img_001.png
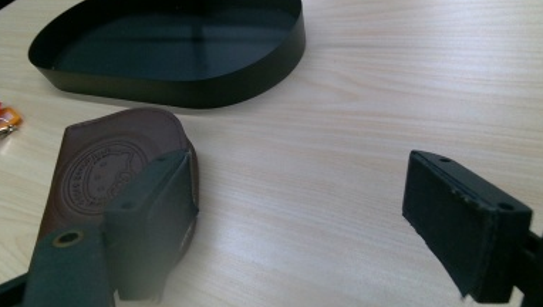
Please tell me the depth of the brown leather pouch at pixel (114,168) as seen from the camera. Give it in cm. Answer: Approximately 17.9 centimeters.
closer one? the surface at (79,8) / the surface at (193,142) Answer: The surface at (193,142) is closer.
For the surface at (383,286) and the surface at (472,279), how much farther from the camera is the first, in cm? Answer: Just about 7.6 centimeters.
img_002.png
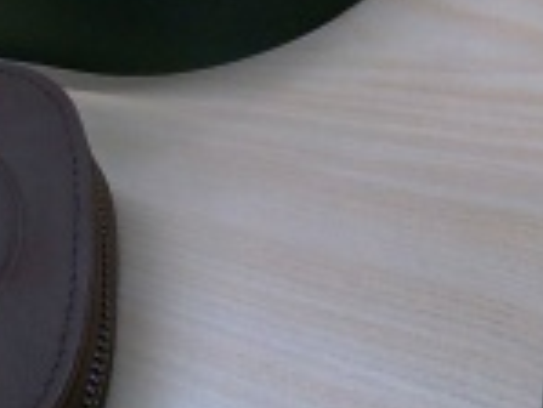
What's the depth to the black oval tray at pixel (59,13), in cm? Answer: Somewhere near 21.7 centimeters.
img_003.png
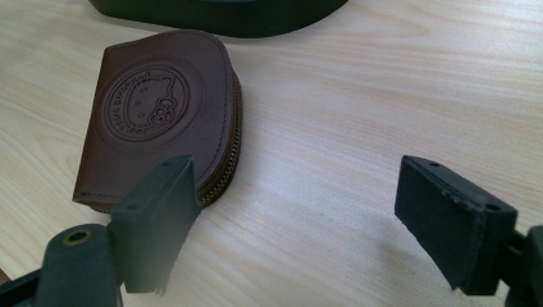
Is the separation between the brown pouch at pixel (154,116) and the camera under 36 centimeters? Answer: yes
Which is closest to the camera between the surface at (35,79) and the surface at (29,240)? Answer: The surface at (29,240), by the look of it.
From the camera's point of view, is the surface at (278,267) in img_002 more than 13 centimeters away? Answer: yes
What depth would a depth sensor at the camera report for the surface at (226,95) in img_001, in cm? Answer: Estimated at 23.5 centimeters.
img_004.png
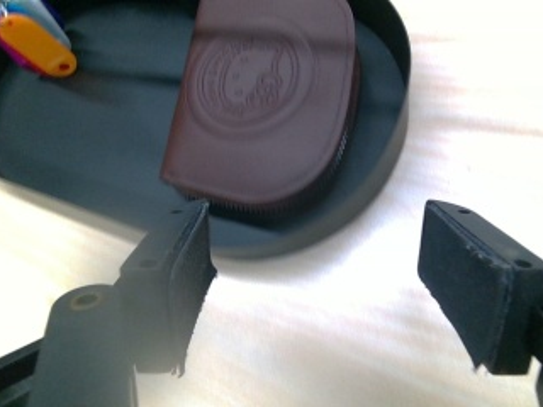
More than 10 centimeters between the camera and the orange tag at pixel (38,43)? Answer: yes
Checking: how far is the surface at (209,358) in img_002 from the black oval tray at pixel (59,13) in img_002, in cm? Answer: 10.8 centimeters
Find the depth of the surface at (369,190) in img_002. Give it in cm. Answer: Looks like 19.0 centimeters.
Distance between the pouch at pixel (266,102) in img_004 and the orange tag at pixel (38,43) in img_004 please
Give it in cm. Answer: approx 17.0 centimeters
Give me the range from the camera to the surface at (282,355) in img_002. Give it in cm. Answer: 16.7 centimeters from the camera.
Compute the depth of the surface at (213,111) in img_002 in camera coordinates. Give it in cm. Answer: Approximately 21.5 centimeters.
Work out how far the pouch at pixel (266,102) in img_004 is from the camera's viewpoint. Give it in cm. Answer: Roughly 16.2 centimeters.
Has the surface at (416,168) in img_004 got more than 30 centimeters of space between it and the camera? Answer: no
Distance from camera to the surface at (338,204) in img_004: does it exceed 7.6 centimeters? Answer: yes
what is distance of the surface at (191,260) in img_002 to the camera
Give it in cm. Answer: Roughly 18.6 centimeters from the viewpoint.
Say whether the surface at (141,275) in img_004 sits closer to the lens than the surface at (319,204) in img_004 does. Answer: yes
